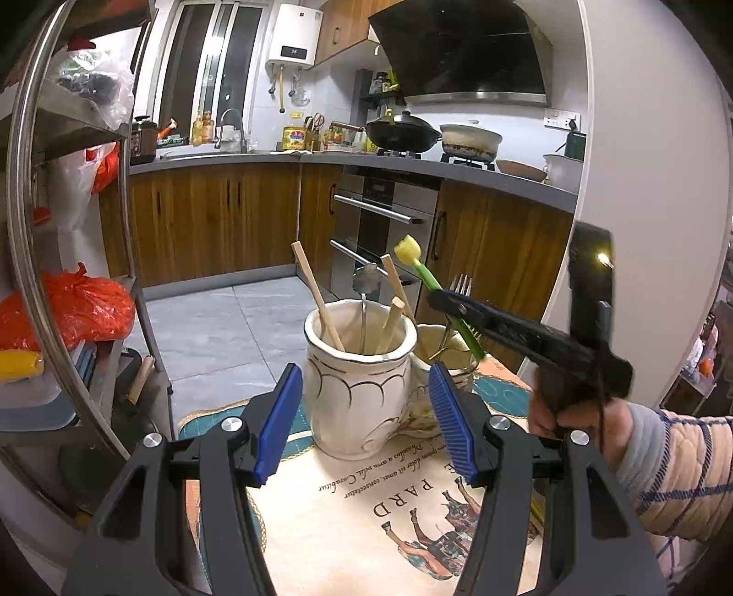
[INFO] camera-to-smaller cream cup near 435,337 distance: 0.29 m.
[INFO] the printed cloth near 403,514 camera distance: 0.19 m.
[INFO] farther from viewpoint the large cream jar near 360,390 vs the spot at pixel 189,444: The large cream jar near 360,390.
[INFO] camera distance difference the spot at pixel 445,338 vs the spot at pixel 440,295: 0.04 m.
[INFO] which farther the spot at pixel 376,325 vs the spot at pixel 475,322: The spot at pixel 376,325.
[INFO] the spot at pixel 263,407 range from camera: 0.09 m.
